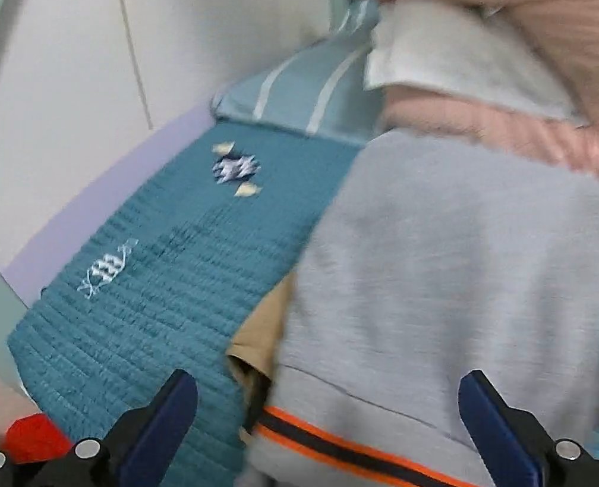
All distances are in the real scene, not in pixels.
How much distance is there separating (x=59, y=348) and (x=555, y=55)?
29.62 inches

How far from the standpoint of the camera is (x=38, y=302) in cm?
37.5

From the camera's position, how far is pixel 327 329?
22.4cm

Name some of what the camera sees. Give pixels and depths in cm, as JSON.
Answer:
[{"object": "teal quilted bedspread", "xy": [161, 273], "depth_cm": 40.4}, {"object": "orange-and-navy striped hem", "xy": [384, 468], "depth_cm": 17.3}]

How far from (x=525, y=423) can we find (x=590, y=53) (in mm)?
549

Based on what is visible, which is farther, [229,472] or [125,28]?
[125,28]

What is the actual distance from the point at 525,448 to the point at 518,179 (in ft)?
0.80

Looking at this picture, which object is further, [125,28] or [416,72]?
[416,72]

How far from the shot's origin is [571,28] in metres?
0.34

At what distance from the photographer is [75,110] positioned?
386 millimetres

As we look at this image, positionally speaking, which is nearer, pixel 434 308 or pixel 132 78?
pixel 434 308

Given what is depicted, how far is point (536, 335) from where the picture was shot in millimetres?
182

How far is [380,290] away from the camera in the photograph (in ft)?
0.74

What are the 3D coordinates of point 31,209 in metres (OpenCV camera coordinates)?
(-0.337, -0.051, 0.367)

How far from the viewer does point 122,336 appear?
0.34m

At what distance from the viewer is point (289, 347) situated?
224mm

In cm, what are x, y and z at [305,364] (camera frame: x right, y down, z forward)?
(0.3, 7.3, 21.5)

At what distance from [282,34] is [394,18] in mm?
298
